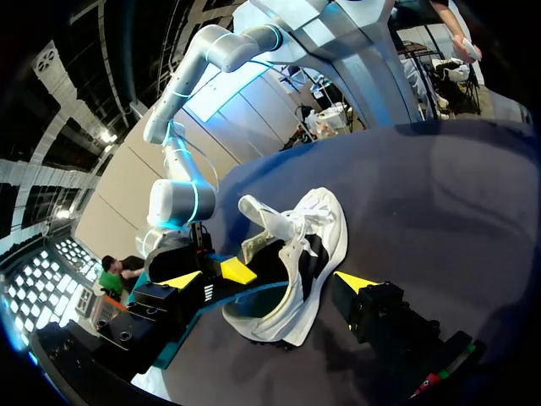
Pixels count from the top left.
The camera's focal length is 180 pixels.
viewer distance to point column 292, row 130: 280 centimeters
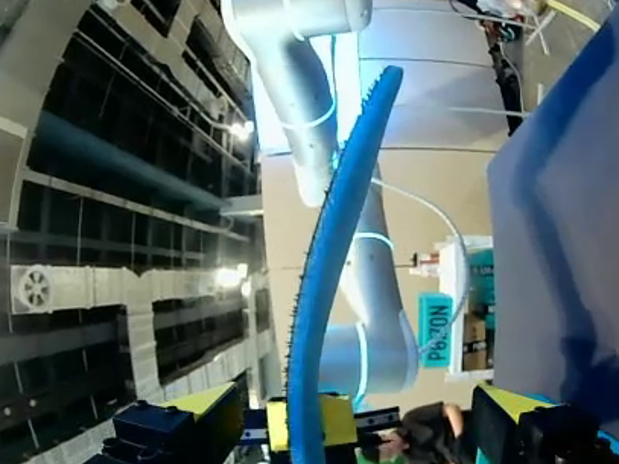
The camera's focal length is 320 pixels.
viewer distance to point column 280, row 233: 229 centimeters
